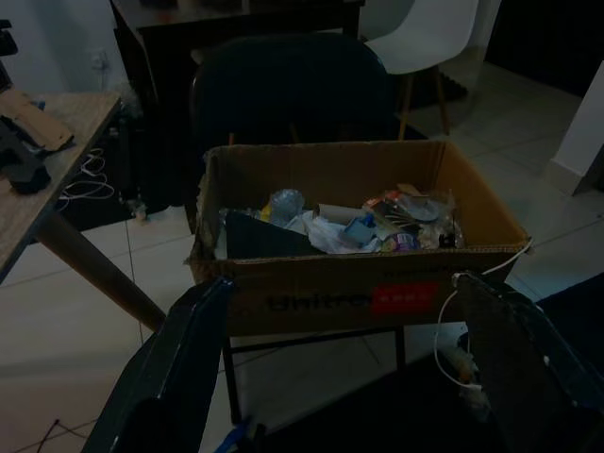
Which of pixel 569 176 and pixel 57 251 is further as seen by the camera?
pixel 569 176

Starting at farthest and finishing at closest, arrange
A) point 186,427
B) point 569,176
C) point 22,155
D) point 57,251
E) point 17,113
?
point 569,176 → point 57,251 → point 17,113 → point 22,155 → point 186,427

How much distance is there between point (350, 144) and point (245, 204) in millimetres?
239

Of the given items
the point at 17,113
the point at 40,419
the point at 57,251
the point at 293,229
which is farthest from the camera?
the point at 40,419

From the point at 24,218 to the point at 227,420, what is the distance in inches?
27.38

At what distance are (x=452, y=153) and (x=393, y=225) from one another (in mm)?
186

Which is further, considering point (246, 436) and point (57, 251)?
point (246, 436)

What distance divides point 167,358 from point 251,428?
0.898m

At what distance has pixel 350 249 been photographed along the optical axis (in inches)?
25.98

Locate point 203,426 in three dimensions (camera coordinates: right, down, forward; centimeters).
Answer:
(-2.3, 4.4, 8.5)

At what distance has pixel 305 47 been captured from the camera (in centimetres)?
78.6

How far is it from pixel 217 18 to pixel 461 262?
882 millimetres

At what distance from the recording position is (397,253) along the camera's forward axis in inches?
19.43

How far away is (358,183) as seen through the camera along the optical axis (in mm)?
791

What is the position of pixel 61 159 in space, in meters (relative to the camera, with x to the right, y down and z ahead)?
(-0.267, -0.072, 0.422)

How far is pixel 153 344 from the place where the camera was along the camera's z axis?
0.076 meters

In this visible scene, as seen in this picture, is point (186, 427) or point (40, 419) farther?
point (40, 419)

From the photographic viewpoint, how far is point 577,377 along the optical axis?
0.222 ft

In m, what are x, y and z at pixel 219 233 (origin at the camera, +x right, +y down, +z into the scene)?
(-0.150, 0.014, 0.666)

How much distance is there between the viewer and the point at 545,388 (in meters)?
0.071

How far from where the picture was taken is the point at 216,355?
9.6 centimetres

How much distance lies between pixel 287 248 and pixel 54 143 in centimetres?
35.2

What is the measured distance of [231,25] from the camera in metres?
1.027
